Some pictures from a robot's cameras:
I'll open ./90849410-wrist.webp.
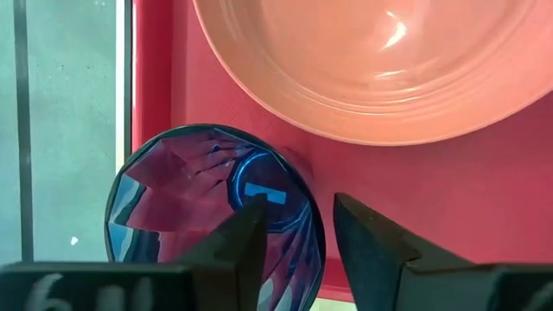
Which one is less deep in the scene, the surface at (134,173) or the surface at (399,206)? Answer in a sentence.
The surface at (134,173) is closest.

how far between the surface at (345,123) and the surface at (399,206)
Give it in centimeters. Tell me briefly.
Just about 7.4 cm.

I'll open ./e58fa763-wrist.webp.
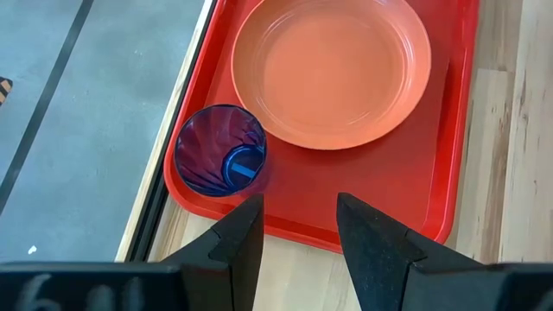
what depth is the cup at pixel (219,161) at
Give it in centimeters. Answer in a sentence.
That's 36.2 cm.

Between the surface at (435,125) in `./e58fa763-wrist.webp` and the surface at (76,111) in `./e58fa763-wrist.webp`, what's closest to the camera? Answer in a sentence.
The surface at (435,125) in `./e58fa763-wrist.webp` is nearer the lens.

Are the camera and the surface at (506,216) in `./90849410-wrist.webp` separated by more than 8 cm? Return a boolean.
True

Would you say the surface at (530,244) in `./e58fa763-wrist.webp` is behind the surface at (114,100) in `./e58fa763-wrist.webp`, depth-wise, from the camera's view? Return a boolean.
False

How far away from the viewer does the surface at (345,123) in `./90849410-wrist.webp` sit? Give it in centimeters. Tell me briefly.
About 17.8 cm from the camera.

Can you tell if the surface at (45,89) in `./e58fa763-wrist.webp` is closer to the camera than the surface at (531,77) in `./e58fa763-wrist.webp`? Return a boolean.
False

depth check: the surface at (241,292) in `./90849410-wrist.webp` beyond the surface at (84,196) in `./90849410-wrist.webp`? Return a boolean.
False

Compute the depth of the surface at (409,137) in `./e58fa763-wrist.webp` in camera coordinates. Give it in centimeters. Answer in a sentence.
That's 35.5 cm.

